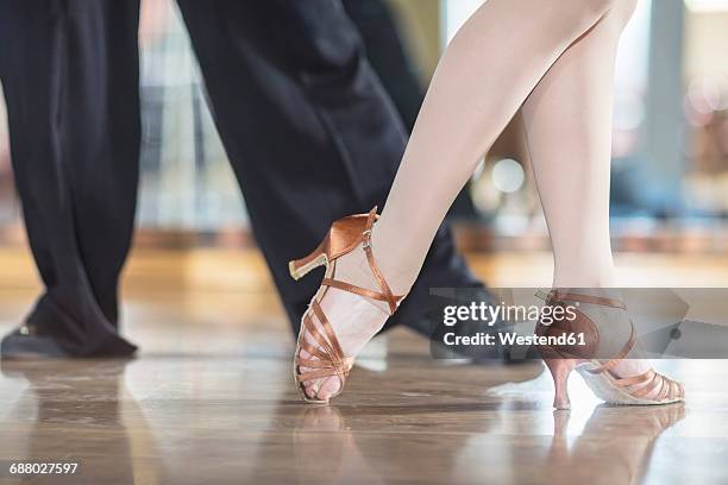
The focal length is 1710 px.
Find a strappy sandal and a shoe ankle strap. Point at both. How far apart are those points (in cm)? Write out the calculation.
Strappy sandal: at (324, 331), depth ≈ 190.7 cm
Shoe ankle strap: at (374, 269), depth ≈ 188.6 cm
Offset in the image plane ≈ 8.9 cm
Depth offset = 190.7 − 188.6 = 2.1 cm
Distance = √(offset in the image plane² + depth offset²) = √(8.9² + 2.1²) = 9.1 cm
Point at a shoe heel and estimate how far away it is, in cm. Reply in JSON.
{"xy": [560, 380], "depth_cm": 187.9}
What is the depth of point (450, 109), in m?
1.825
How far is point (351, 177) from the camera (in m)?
2.346
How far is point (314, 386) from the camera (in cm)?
192.7
